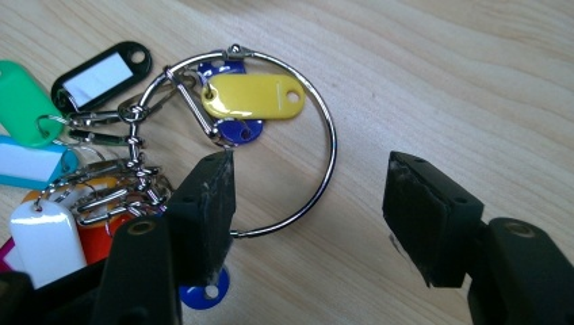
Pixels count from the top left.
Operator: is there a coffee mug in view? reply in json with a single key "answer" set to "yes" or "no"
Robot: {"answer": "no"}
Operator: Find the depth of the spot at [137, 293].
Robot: About 50 millimetres
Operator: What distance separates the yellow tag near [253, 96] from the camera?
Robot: About 135 millimetres
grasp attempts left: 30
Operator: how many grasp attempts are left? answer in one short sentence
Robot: there are 30 grasp attempts left.
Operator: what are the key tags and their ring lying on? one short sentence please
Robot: they're lying on a light wood-look surface.
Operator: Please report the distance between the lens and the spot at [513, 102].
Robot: About 150 millimetres
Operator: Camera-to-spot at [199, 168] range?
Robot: About 88 millimetres
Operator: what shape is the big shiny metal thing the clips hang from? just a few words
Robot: a round hoop
